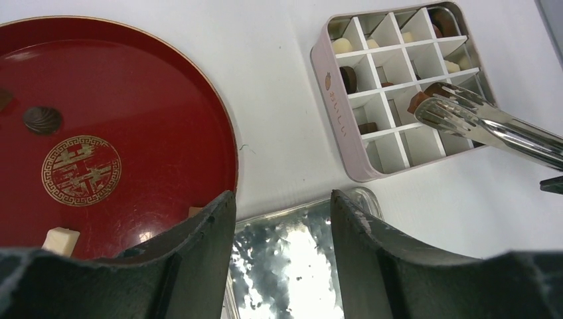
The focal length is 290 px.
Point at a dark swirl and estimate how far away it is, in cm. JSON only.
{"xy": [42, 119], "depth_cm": 26.8}
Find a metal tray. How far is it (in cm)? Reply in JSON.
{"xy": [291, 266], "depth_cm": 30.6}
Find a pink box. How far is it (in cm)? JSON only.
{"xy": [338, 107], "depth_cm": 31.6}
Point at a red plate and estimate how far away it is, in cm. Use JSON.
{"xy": [133, 100], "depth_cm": 30.1}
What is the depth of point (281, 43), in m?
0.351
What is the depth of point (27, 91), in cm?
28.2
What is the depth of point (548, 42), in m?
0.444
